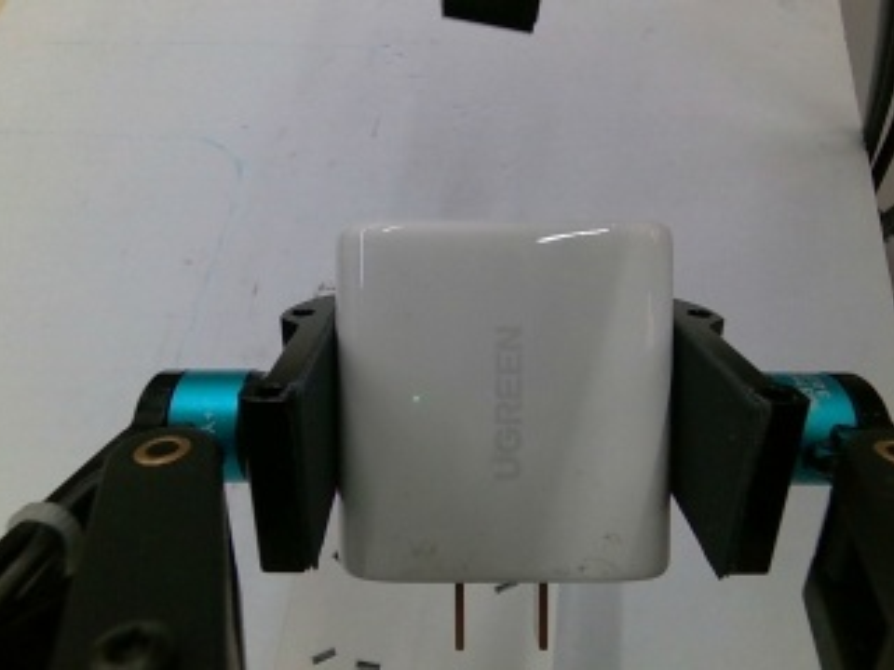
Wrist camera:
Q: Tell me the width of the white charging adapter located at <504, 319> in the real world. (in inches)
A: 1.6
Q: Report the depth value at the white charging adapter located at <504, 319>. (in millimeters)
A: 75
